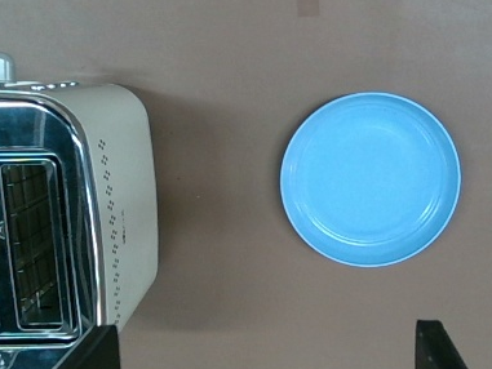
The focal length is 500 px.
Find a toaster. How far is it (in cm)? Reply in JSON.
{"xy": [61, 151], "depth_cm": 38.1}
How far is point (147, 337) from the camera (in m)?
0.61
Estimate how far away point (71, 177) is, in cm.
38.6
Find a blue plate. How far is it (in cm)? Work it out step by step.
Pixel: (371, 177)
Opposite edges: (280, 179), (460, 179)
Apparent size = 460 - 280 = 180 px
Physical size: about 20.0 cm
Depth = focal length * physical size / apparent size = 500 * 20.0 / 180 = 55.6 cm
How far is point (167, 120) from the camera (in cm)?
55.9
